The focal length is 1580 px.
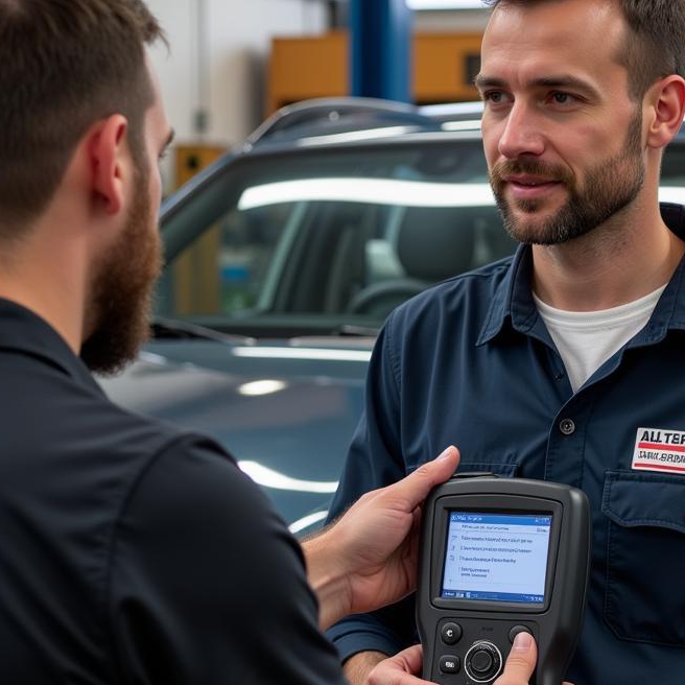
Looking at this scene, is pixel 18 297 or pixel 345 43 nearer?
pixel 18 297

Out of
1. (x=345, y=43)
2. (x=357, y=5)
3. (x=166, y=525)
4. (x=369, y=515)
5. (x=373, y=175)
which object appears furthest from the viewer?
(x=345, y=43)

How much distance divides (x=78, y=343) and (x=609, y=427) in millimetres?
781

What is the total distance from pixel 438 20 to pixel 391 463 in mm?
17555

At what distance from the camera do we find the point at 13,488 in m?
1.12

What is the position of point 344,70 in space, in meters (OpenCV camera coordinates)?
(0.02, -2.79, 16.25)

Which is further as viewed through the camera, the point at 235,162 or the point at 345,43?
the point at 345,43

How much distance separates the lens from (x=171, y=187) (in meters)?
15.6

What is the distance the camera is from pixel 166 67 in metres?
15.6

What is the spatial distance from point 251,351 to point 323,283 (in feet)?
1.92

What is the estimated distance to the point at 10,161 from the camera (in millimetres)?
1222

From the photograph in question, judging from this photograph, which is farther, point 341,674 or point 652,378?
point 652,378

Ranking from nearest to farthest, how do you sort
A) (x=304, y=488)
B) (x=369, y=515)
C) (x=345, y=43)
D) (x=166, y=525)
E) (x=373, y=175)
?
(x=166, y=525)
(x=369, y=515)
(x=304, y=488)
(x=373, y=175)
(x=345, y=43)

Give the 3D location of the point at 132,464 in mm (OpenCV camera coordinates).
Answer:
(-151, 88, 1137)

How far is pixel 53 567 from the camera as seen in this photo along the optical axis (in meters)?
1.12

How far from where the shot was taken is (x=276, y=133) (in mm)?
4139

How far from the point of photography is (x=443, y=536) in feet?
5.90

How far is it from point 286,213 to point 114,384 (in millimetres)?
973

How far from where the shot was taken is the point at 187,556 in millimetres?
1127

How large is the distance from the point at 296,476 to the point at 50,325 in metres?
1.37

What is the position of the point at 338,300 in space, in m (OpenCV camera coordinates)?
(-0.01, -0.10, 3.88)

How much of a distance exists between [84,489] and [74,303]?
21cm

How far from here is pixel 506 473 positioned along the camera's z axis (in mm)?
1903
